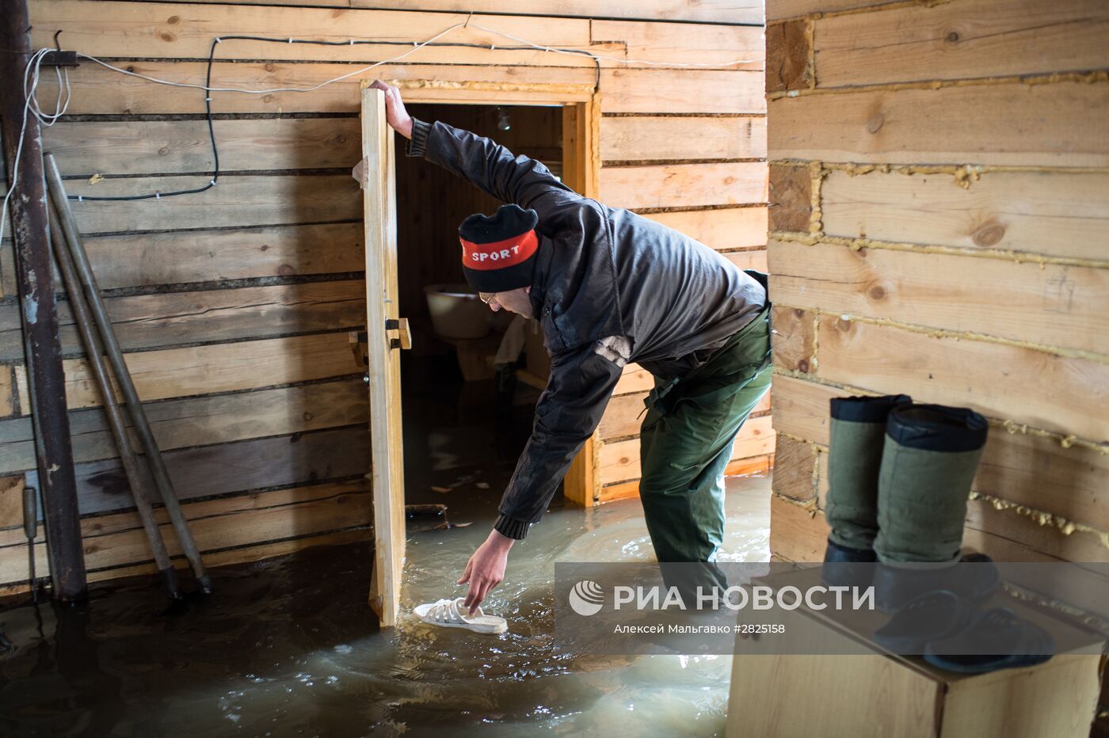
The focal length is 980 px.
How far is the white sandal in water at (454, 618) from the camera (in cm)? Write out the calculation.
Endpoints: (413, 609), (507, 625)
Real size: about 33.0 cm
Size in pixels = sqrt((507 - 413)^2 + (625 - 609)^2) = 95 px
Depth = focal length * real size / size in pixels = 980 * 33.0 / 95 = 340.4 cm
